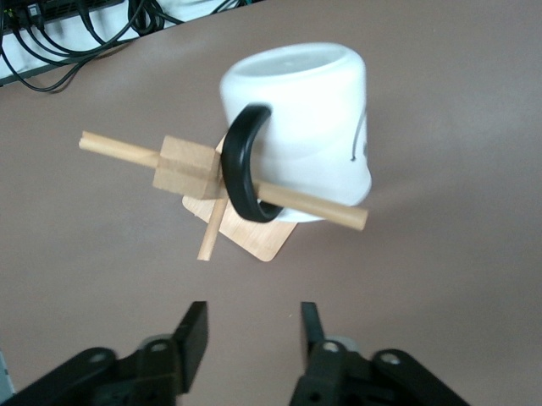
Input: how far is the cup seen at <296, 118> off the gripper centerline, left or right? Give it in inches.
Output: 0.9 in right, more or less.
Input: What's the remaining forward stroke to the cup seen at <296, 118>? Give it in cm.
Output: Estimated 1.4 cm.
